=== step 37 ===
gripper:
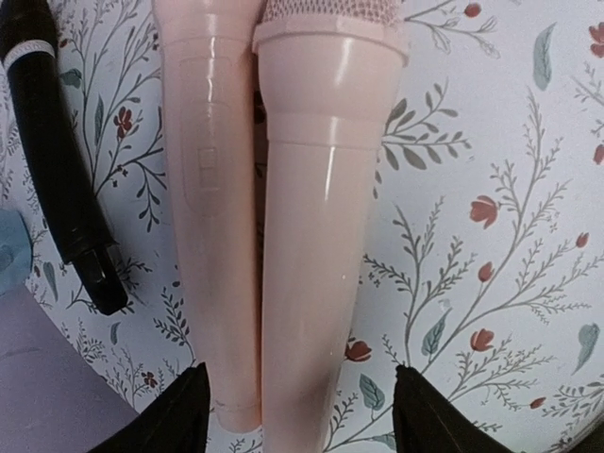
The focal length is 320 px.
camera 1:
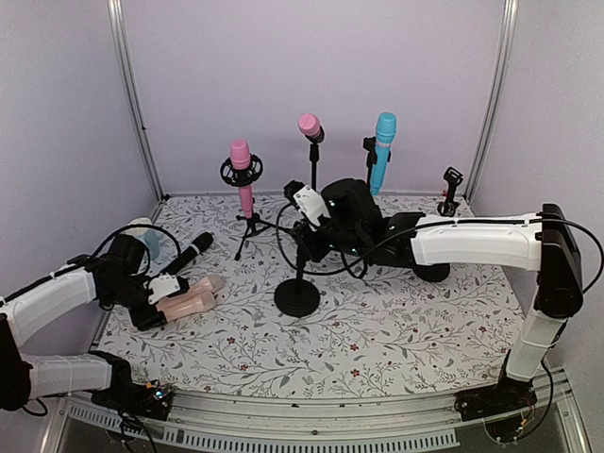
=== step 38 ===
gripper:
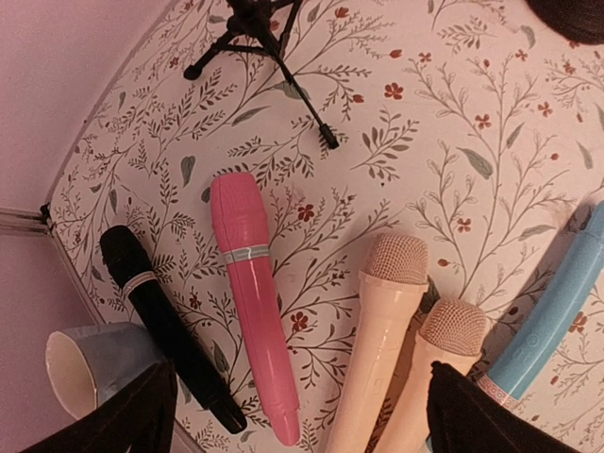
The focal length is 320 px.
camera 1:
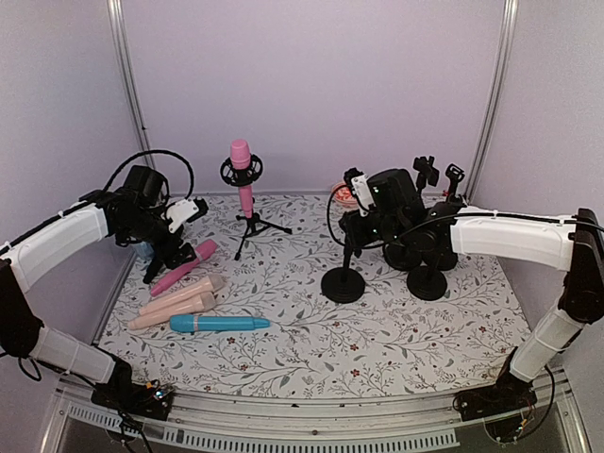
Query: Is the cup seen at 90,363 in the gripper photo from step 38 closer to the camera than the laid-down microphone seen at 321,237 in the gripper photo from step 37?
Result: No
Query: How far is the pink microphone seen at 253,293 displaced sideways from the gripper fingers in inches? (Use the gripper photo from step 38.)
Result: Left 1.4 in
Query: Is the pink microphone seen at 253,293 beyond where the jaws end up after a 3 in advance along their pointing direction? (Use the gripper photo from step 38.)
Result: Yes
